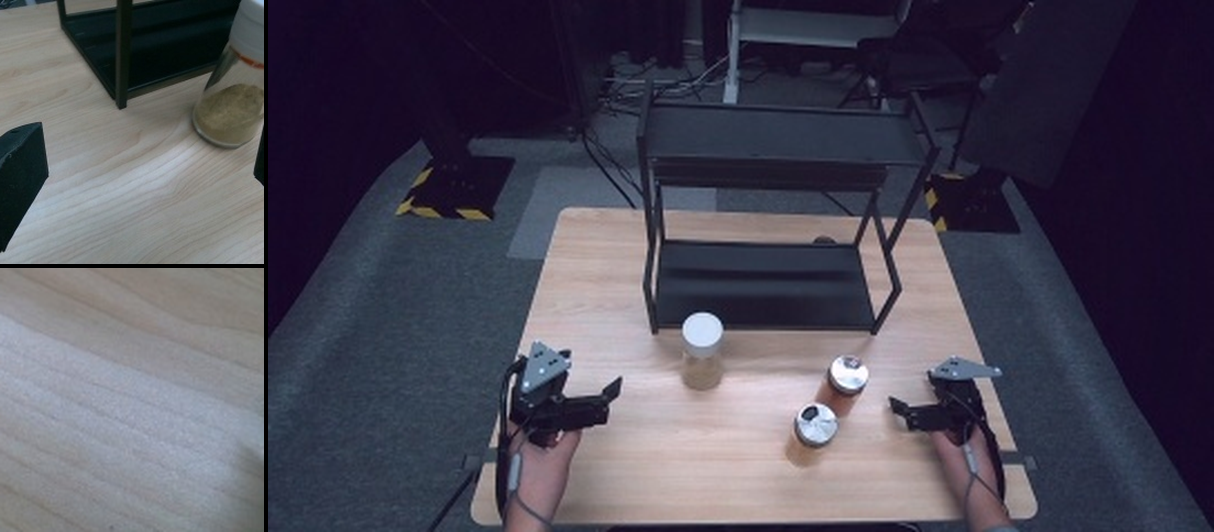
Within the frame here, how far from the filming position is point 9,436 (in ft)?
0.41

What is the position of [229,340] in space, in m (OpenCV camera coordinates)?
(0.030, -0.019, 0.154)

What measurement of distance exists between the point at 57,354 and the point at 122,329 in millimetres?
23

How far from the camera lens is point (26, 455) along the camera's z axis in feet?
0.41

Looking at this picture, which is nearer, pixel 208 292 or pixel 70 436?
pixel 70 436

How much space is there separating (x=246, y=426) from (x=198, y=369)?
0.02m

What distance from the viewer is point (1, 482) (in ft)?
0.39

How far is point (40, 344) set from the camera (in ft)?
0.46

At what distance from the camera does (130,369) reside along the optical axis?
0.466ft

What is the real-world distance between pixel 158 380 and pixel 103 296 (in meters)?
0.03

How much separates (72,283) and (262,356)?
0.07 metres

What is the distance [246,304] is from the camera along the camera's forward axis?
6.35 inches

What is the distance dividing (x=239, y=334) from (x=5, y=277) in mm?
79

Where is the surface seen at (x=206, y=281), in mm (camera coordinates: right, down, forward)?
(24, -41, 162)

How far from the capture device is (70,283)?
0.15 metres

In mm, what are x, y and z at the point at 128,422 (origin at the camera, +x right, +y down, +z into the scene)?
(-1, 6, 134)

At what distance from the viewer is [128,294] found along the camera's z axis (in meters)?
0.15

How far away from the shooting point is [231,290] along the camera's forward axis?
0.535ft

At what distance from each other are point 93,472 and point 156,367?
0.04m
